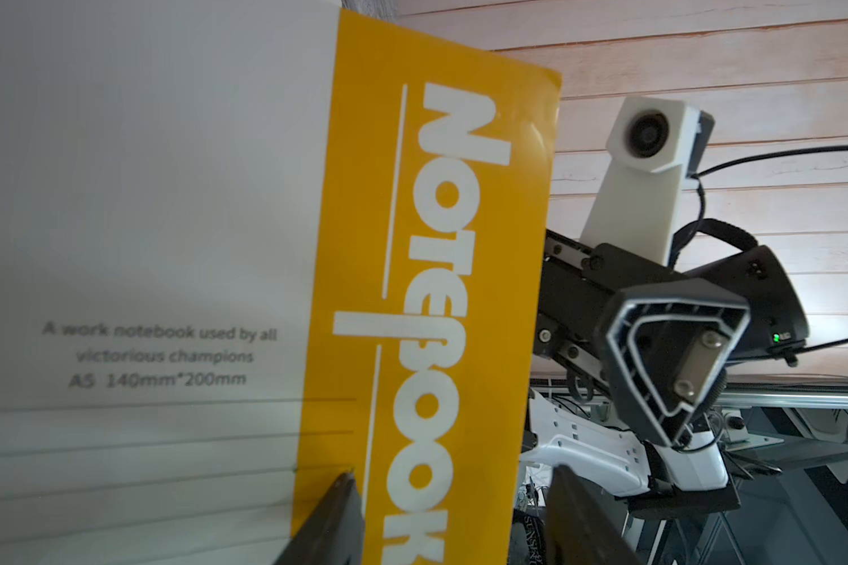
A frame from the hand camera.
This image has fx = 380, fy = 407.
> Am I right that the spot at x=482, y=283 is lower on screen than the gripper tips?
No.
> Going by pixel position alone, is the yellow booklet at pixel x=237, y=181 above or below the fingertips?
In the camera image, the yellow booklet at pixel x=237, y=181 is above the fingertips.
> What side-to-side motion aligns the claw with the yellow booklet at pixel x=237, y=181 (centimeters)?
Roughly 4.4cm left for the yellow booklet at pixel x=237, y=181.
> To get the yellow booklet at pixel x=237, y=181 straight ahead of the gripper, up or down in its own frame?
In the end effector's frame, the vertical direction toward the yellow booklet at pixel x=237, y=181 is up.
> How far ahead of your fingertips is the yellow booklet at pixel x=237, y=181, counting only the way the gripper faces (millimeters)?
About 14mm, forward only.
